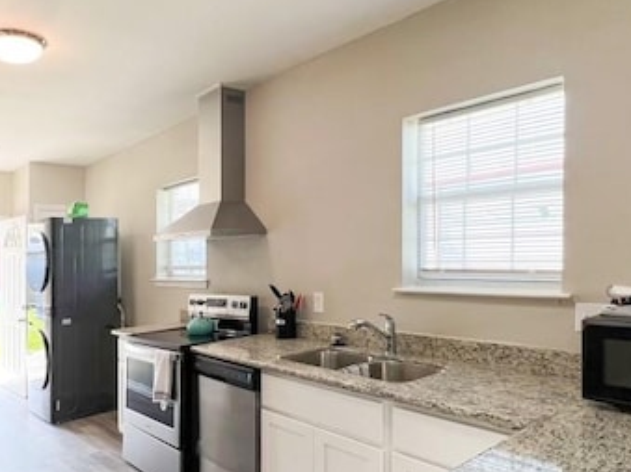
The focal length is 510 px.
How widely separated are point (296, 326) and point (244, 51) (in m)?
1.66

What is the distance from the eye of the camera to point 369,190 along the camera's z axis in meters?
2.89

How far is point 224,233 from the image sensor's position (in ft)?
10.9

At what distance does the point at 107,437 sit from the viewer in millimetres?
3788

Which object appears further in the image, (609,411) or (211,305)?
(211,305)

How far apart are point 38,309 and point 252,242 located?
248 centimetres

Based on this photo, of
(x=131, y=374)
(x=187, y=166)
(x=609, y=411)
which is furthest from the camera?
(x=187, y=166)

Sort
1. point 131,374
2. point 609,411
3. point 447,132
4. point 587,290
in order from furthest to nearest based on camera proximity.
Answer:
point 131,374 > point 447,132 > point 587,290 > point 609,411

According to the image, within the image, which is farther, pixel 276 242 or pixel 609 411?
pixel 276 242

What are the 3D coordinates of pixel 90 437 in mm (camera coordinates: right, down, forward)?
(-1848, 1656, 3770)

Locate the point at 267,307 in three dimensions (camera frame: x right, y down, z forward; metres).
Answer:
(-0.35, 0.50, 3.43)

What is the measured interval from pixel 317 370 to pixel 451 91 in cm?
146

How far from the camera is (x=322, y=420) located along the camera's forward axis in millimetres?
2219

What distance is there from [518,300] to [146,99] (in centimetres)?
288

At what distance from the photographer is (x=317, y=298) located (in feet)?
10.2

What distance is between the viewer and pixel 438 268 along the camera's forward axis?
2733mm

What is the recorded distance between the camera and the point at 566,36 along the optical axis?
7.49ft

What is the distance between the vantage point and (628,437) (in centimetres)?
147

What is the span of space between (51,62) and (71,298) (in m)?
2.20

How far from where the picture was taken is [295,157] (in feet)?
10.8

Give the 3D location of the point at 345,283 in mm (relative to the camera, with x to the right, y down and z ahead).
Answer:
(148, 288, 2965)

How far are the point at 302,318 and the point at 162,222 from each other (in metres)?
2.14

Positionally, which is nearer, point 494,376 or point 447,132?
point 494,376
